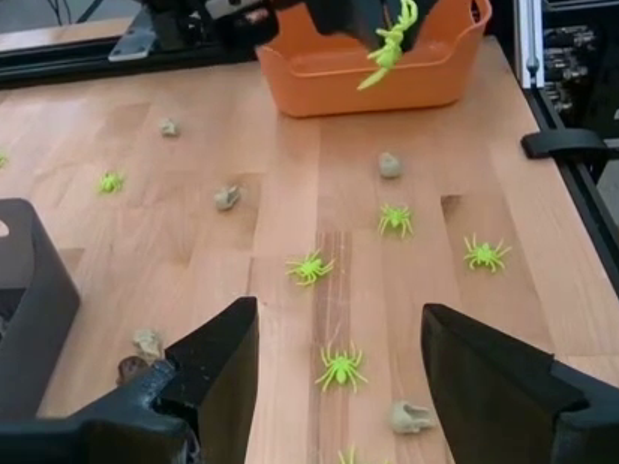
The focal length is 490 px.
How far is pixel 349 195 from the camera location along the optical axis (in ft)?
1.285

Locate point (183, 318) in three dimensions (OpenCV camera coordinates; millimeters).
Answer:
(-86, 59, 326)

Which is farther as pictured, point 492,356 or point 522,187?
point 522,187

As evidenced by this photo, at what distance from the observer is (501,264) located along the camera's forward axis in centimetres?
32.6

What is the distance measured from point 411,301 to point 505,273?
2.58 inches

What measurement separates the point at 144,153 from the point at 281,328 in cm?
25.4

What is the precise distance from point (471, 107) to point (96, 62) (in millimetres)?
439

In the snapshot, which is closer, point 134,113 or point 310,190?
point 310,190

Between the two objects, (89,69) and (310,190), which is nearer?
(310,190)

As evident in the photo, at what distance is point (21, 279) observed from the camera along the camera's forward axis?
0.350 metres

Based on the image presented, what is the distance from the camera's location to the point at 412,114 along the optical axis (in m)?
0.457

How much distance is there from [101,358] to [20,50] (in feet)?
1.757

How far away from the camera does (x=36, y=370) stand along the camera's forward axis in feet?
0.948

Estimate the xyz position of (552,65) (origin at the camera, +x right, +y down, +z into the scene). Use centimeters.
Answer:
(28.3, -19.5, 58.0)

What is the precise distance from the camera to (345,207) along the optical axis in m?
0.383

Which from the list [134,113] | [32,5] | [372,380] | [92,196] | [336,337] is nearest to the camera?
[372,380]

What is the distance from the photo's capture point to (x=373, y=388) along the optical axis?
27.7 centimetres

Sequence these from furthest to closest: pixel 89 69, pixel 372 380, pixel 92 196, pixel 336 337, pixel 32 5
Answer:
pixel 32 5, pixel 89 69, pixel 92 196, pixel 336 337, pixel 372 380

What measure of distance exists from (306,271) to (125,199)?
18.8cm

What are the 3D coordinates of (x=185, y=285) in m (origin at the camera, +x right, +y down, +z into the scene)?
(-0.090, 0.038, 0.347)

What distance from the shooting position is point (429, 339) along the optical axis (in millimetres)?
97

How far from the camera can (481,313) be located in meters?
0.303

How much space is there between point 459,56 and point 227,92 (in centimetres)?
24.5
